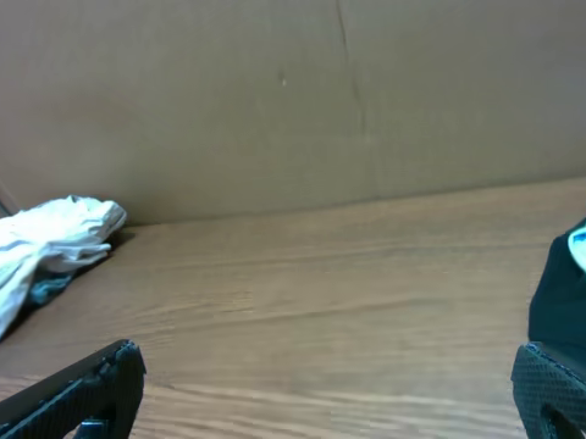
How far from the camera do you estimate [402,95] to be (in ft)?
1.77

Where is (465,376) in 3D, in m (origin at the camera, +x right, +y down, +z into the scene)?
(0.135, 0.122, 0.297)

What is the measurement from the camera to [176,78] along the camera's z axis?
2.054 feet

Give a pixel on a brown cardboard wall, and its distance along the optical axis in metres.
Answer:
(343, 99), 0.565 metres

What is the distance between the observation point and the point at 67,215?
0.75 m

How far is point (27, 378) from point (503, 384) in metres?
0.49

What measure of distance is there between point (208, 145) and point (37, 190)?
45.0cm

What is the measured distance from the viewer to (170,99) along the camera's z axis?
0.65 m

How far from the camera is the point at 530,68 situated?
0.47 m

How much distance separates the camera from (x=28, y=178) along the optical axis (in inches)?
34.13

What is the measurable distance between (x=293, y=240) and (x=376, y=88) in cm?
24.8

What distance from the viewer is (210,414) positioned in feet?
1.12

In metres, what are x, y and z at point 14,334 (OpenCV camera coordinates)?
(-0.376, 0.157, 0.568)

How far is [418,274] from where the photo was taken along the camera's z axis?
42.9 cm

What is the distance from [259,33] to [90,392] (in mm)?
552

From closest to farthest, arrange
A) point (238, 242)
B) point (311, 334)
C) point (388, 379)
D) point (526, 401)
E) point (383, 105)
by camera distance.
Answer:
1. point (526, 401)
2. point (388, 379)
3. point (311, 334)
4. point (383, 105)
5. point (238, 242)

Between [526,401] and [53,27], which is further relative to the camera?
[53,27]

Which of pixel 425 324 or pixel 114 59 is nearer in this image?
pixel 425 324
